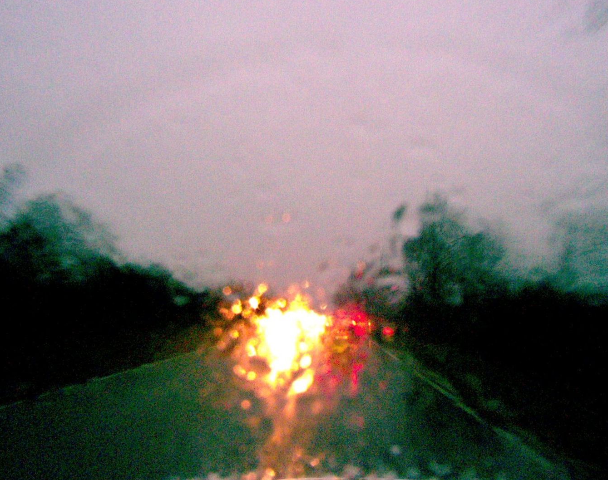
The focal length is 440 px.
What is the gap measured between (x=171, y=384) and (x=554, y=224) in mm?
11136

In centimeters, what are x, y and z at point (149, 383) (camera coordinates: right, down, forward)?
(-338, 313, 950)

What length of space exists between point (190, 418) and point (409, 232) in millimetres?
21802

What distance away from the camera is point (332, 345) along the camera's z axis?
17.7 metres

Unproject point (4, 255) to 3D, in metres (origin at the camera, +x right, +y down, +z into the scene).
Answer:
(-10.02, 0.61, 15.46)

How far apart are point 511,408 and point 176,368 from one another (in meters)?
9.10

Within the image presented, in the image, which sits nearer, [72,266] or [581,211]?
[581,211]

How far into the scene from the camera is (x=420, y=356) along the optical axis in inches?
573

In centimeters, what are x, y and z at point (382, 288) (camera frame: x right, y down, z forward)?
(895, 562, 4949)

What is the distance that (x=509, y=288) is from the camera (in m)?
16.1

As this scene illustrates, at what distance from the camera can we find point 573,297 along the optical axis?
1144 centimetres

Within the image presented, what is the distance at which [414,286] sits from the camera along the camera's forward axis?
107ft

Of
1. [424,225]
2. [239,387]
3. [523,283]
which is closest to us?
[239,387]

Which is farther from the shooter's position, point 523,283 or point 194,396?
point 523,283

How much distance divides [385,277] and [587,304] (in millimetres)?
39993

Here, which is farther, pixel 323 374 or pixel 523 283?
pixel 323 374

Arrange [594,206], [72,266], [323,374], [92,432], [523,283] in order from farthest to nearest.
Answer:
[72,266]
[323,374]
[523,283]
[594,206]
[92,432]

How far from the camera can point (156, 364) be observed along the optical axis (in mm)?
13180

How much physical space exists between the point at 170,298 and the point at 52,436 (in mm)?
25241

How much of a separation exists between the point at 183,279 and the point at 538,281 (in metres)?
26.6

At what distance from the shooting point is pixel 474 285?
18.1 meters

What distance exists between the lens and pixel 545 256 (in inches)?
483

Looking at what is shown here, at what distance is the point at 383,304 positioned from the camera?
163 ft
